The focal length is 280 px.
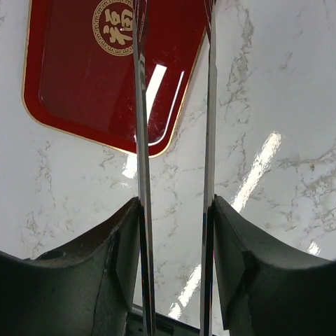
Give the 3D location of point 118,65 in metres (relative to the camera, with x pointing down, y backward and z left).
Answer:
(-0.108, -0.290, 0.052)

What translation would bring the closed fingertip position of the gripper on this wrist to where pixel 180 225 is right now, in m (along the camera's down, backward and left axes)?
(0.055, -0.204, -0.012)

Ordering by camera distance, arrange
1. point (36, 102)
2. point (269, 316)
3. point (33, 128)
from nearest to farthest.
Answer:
1. point (269, 316)
2. point (36, 102)
3. point (33, 128)

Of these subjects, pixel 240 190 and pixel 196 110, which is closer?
pixel 196 110

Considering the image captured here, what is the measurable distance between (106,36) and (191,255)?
11.11 inches

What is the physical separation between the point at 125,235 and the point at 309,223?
30.0cm

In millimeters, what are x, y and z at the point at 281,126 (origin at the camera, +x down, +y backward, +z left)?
(-45, -291, -123)

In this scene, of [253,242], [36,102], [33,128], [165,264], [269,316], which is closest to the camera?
[269,316]

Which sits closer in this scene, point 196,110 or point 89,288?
point 89,288

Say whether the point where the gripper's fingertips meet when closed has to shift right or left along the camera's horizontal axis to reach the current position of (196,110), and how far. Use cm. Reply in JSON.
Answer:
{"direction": "right", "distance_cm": 2.7}

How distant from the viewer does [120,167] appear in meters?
0.34

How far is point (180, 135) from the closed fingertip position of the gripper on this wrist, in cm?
17.1

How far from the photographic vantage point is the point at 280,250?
0.250 ft

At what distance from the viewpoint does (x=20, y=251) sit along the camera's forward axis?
1.327ft

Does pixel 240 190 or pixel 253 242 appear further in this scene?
pixel 240 190

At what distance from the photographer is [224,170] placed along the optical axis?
0.32m

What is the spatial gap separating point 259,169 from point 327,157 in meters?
0.07

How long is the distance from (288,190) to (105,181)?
0.727ft

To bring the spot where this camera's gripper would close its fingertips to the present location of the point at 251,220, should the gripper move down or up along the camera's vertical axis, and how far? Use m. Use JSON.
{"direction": "down", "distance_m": 0.046}

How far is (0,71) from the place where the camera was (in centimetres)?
31.2

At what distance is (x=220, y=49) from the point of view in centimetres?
27.3

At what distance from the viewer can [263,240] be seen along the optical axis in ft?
0.28

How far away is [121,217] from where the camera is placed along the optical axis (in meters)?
0.11

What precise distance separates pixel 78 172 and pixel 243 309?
11.93 inches

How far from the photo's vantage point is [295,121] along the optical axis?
288mm

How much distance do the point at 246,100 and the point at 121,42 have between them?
0.14m

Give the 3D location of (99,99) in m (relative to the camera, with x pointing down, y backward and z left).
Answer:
(-0.075, -0.306, 0.075)
